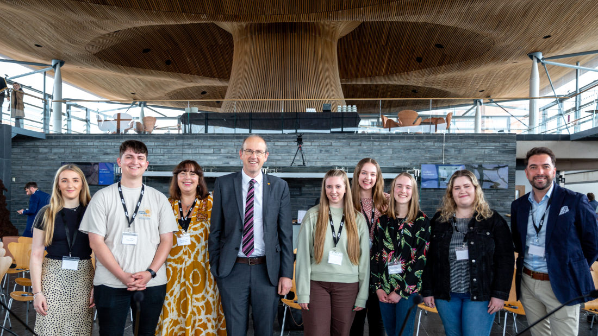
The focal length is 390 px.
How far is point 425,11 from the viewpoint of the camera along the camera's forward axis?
962cm

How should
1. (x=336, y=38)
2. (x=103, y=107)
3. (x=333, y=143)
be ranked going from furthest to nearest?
1. (x=336, y=38)
2. (x=103, y=107)
3. (x=333, y=143)

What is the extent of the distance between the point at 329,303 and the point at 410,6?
857 cm

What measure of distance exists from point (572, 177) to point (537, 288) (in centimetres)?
2260

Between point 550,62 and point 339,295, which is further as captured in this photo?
point 550,62

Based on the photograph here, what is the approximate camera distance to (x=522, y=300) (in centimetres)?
252

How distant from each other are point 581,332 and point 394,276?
2710 mm

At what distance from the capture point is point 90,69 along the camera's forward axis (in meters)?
16.1

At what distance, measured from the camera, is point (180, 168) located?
2986 mm

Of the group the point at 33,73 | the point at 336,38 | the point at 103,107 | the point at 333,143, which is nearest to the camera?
the point at 333,143

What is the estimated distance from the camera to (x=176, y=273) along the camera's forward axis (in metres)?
2.85

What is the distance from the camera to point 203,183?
3.10 m

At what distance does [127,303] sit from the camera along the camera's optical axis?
7.88 feet

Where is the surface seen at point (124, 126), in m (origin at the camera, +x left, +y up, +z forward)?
(4.04, 0.97, 8.96)

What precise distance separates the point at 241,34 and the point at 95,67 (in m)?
7.28

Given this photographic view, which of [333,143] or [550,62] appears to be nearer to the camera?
[333,143]

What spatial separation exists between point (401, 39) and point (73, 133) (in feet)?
38.0

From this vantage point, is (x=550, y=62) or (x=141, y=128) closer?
(x=141, y=128)

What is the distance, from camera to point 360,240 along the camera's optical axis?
2.55 metres

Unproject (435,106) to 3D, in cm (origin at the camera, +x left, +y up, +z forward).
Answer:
(-317, 144, 900)

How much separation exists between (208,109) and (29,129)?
13.5 feet

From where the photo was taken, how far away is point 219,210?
8.27ft

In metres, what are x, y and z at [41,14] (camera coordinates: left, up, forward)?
(6.89, 4.10, 10.33)
